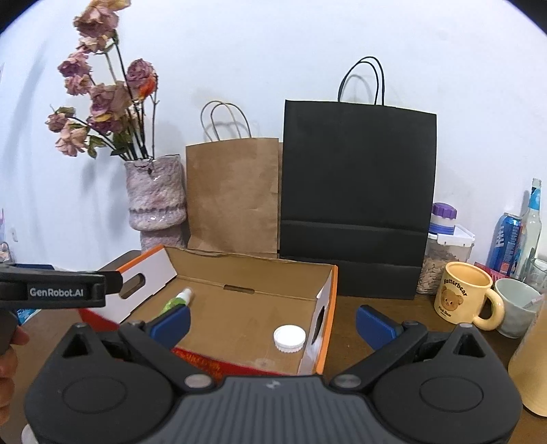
Distance of the seed jar near (444, 253) from the lens?
A: 1988 millimetres
B: 1150 millimetres
C: 385 millimetres
D: 665 millimetres
-> C: 385 millimetres
Length of the straight line joining the seed jar near (444, 253) and the white round lid near (289, 338)?
A: 315 millimetres
B: 154 millimetres
-> A: 315 millimetres
Give me the range from the camera to the yellow bear mug near (467, 295).
A: 610 millimetres
B: 1193 millimetres
C: 2335 millimetres
D: 312 millimetres
-> D: 312 millimetres
What's farther from the viewpoint: the spot at pixel (178, 273) or the white round lid near (289, 338)?
A: the white round lid near (289, 338)
B: the spot at pixel (178, 273)
-> B: the spot at pixel (178, 273)
